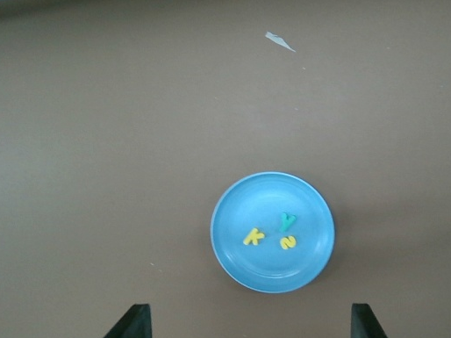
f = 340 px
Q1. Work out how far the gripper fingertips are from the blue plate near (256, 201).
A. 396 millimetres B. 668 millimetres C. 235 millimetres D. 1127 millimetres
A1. A.

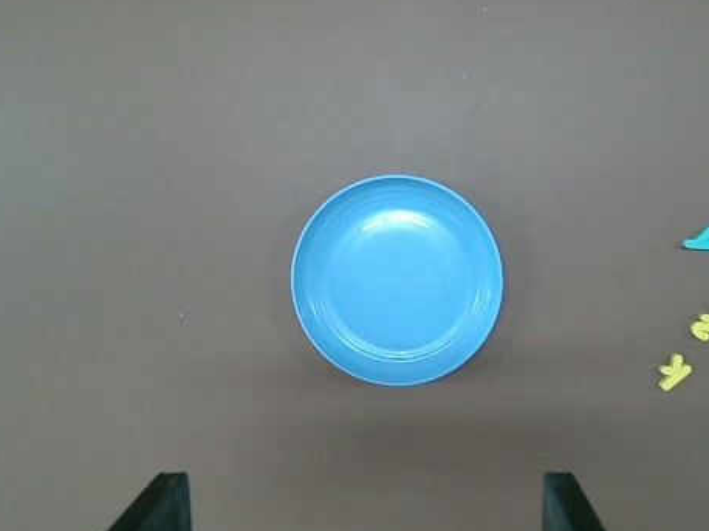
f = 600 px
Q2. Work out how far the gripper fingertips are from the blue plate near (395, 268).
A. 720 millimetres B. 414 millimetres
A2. B.

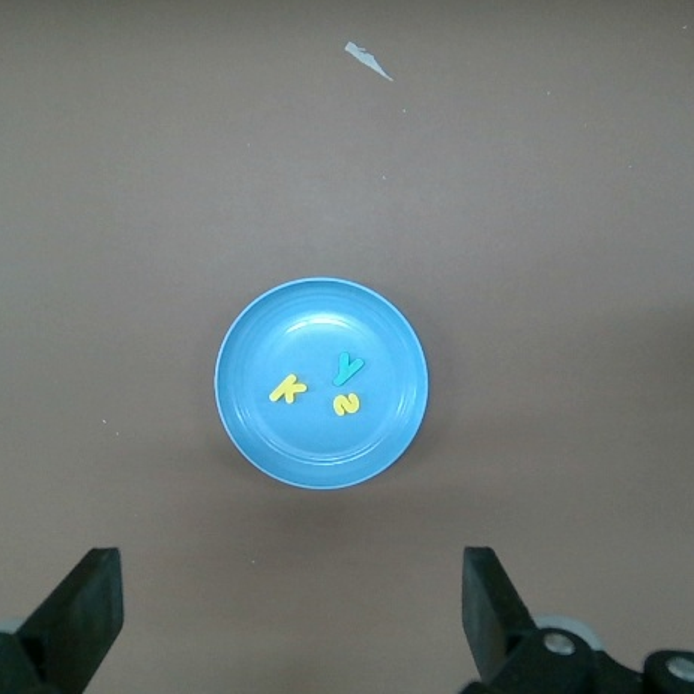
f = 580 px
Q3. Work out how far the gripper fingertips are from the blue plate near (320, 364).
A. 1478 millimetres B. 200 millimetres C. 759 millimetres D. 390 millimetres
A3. D.

